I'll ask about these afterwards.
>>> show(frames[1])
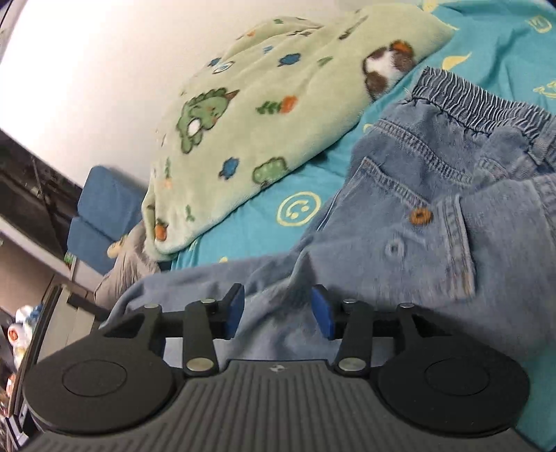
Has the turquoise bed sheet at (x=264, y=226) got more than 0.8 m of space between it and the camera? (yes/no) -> No.
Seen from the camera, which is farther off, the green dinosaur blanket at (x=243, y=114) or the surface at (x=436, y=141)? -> The green dinosaur blanket at (x=243, y=114).
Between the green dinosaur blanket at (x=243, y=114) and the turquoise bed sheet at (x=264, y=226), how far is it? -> 0.242 m.
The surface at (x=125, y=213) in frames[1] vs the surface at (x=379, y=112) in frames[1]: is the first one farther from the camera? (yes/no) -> Yes.
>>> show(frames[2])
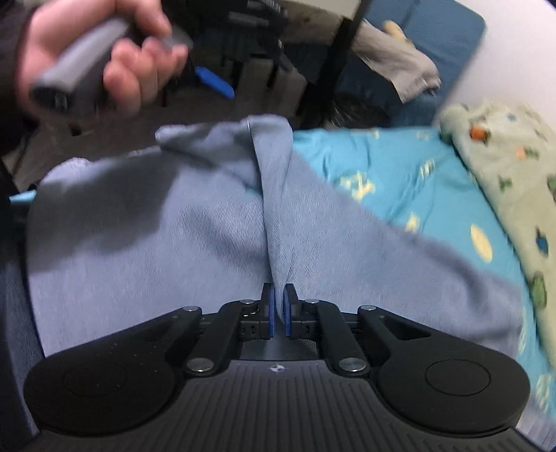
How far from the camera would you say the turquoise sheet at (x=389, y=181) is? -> 0.344 m.
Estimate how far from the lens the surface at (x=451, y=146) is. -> 0.522 m.
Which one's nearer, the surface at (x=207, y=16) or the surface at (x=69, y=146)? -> The surface at (x=207, y=16).
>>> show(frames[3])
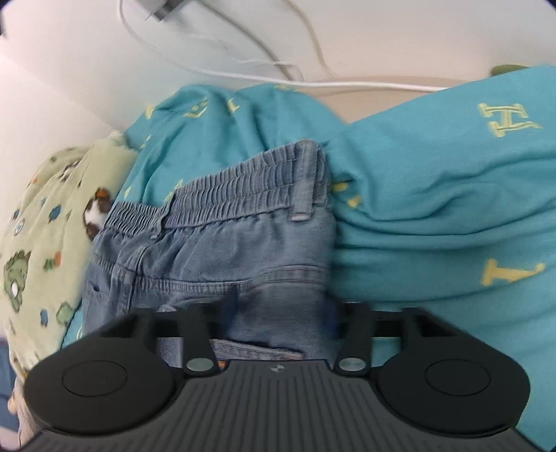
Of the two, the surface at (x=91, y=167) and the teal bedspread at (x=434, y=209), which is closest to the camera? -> The teal bedspread at (x=434, y=209).
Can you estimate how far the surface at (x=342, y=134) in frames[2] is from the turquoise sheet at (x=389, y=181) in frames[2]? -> 0.122 m.
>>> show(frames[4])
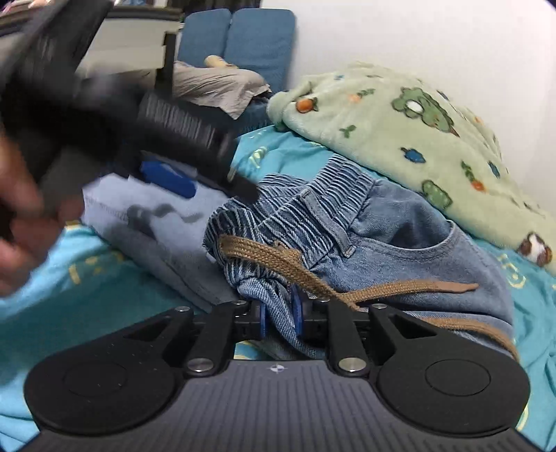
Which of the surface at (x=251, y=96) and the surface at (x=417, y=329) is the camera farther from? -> The surface at (x=251, y=96).
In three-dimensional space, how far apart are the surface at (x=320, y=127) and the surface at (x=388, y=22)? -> 0.790 m.
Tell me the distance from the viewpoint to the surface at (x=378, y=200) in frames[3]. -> 0.153 m.
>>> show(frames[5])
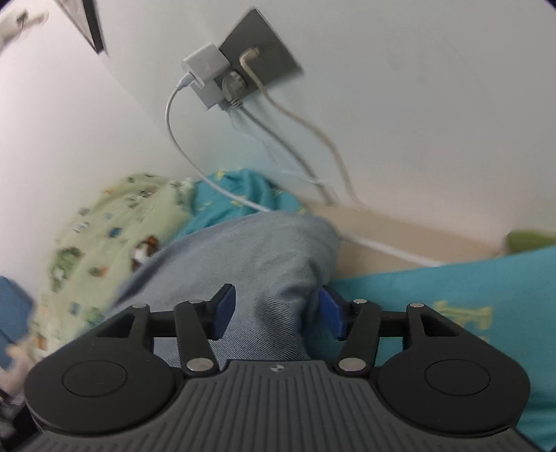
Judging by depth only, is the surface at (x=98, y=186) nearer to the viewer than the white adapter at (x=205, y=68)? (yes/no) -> No.
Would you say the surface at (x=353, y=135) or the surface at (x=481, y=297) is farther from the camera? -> The surface at (x=353, y=135).
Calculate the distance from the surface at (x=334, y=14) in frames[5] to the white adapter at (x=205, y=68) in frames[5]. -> 0.198 m.
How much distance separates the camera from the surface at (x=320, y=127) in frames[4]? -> 0.582 m.
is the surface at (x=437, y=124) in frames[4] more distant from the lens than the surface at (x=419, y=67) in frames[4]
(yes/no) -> No.
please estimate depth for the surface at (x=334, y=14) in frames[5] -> 0.146 m.
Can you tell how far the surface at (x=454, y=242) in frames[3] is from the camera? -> 0.120 m.
